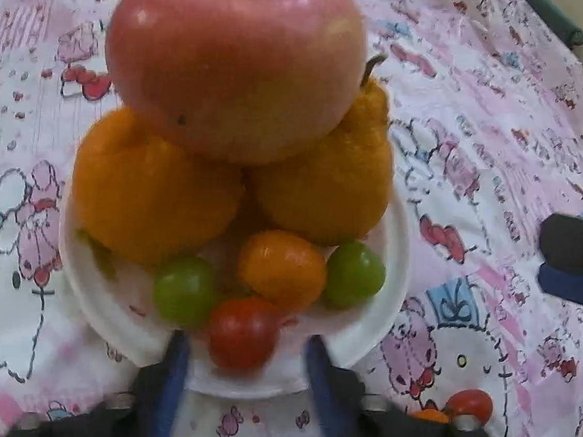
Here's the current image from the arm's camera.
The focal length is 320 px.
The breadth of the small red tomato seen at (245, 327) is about 3 cm.
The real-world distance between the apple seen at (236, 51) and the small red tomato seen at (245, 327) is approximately 10 cm.
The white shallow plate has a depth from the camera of 14 cm.
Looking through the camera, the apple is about 6 cm away.
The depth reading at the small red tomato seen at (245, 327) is 13 cm.
